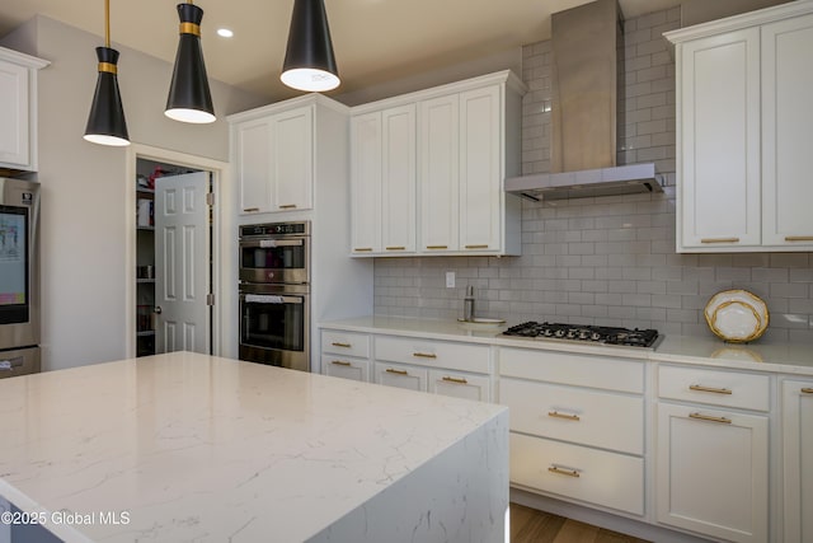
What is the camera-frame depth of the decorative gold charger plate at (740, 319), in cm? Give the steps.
Edges: (703, 315), (769, 315)
True size parallel to the image plane ≈ 33.7 cm
Size in pixels = 769 − 703 = 66 px
Focal length ≈ 490 px
Depth = focal length × true size ÷ size in pixels = 490 × 33.7 ÷ 66 = 250.2 cm
